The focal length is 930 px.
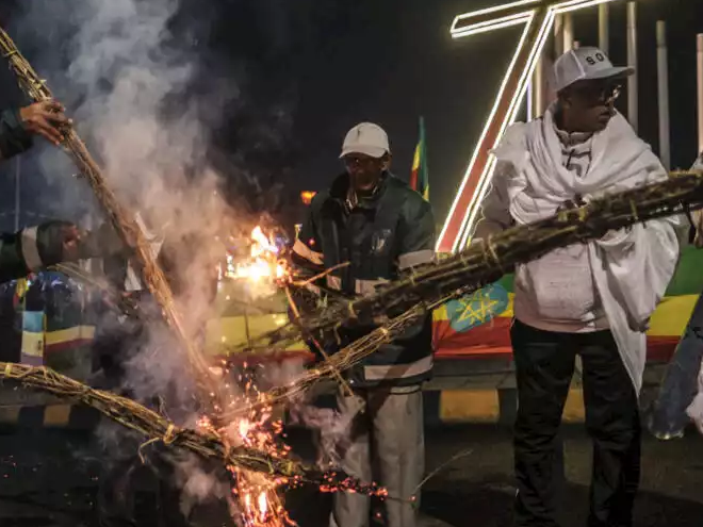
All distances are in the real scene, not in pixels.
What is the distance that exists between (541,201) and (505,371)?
6.15m

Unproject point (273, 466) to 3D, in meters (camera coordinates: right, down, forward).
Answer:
(-0.32, 0.82, 3.78)

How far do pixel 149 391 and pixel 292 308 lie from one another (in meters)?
0.91

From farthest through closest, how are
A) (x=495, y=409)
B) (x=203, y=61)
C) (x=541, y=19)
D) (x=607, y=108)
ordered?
1. (x=541, y=19)
2. (x=495, y=409)
3. (x=203, y=61)
4. (x=607, y=108)

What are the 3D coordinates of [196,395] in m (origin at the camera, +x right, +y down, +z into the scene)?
(-0.81, 0.69, 4.84)

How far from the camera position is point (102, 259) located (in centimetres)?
499

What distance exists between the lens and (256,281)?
5.88 meters

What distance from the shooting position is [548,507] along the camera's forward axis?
4.88 m

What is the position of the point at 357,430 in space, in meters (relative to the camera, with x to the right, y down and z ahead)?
(0.03, 0.95, 5.36)

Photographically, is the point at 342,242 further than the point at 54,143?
Yes

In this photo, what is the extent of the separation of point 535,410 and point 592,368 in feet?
1.17

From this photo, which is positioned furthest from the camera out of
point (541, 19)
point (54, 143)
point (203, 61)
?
point (541, 19)

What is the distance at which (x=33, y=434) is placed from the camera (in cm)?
923

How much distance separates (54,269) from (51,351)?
21.2 ft

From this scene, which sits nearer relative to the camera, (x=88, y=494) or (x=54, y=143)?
(x=54, y=143)

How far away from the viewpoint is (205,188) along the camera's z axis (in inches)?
214

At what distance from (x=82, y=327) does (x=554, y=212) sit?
284 inches

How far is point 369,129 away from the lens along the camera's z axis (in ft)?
17.4

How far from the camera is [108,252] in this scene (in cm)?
466

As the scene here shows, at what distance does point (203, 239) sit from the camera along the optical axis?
206 inches

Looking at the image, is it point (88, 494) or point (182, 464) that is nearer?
point (182, 464)

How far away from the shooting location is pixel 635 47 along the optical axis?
1658 centimetres

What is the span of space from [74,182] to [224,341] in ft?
5.03
